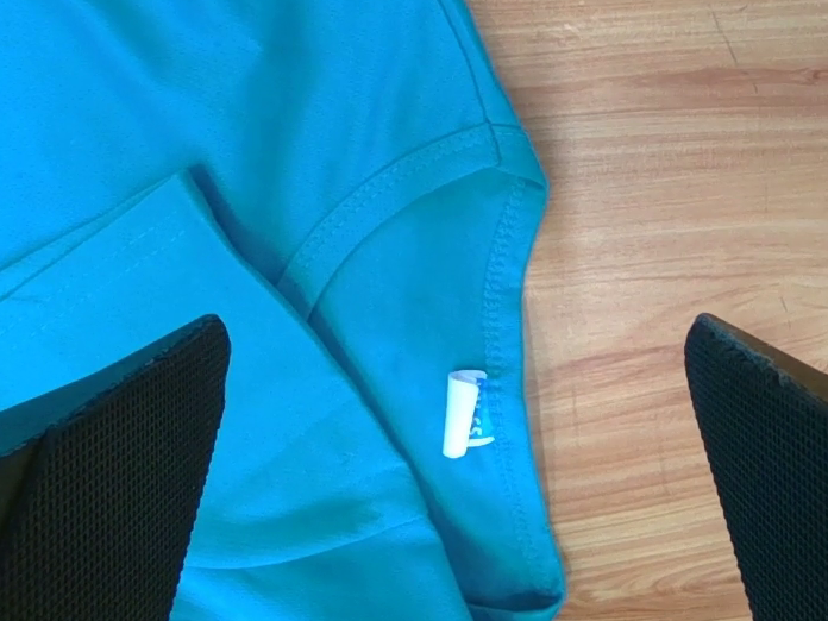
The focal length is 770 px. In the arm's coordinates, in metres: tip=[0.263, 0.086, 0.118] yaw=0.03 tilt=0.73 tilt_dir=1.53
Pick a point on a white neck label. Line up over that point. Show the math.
White neck label: pixel (466, 411)
Where the gripper would land: (448, 238)
Error right in the image ≈ 0.004 m
Error up in the image ≈ -0.057 m
Image right, in the arm's axes = (cos(yaw), sin(yaw)) = (cos(0.03), sin(0.03)) = (1.000, 0.030)
Image up, in the arm's axes = (-sin(yaw), cos(yaw)) = (-0.030, 1.000)
Move = error right × image right + error up × image up = 0.004 × (1.000, 0.030) + (-0.057) × (-0.030, 1.000) = (0.006, -0.057) m
Goal = tip + move = (0.263, 0.086) + (0.006, -0.057) = (0.269, 0.029) m
Distance to move = √(0.006² + (-0.057)²) = 0.057 m
Already lined up (within 0.02 m)? 0.057 ≥ 0.02, so no
